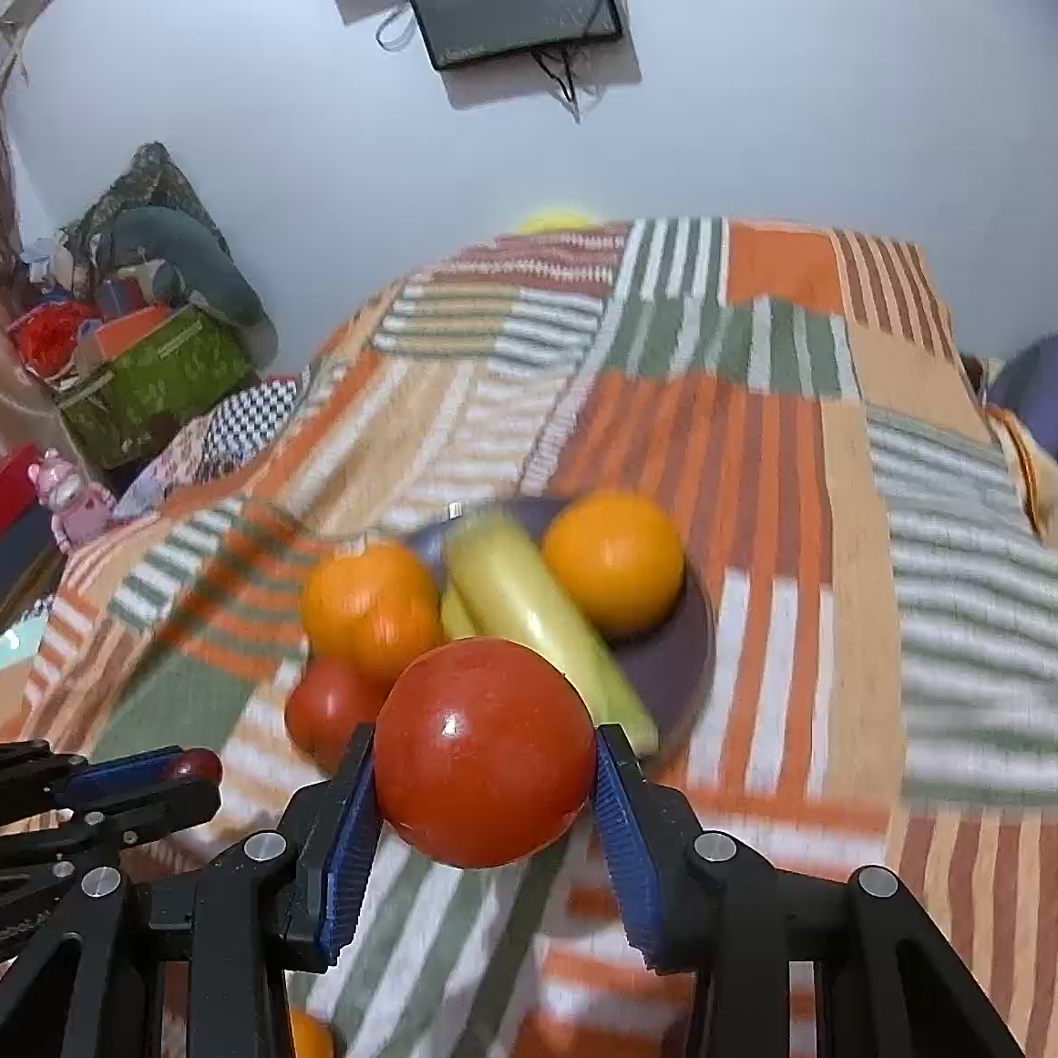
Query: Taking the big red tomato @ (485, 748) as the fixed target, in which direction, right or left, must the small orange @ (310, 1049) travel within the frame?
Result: Right
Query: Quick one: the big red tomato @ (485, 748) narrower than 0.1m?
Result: Yes
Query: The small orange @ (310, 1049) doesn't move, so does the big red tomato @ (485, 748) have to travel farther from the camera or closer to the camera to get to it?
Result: Farther
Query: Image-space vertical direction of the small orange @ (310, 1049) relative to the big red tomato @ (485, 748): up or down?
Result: Down
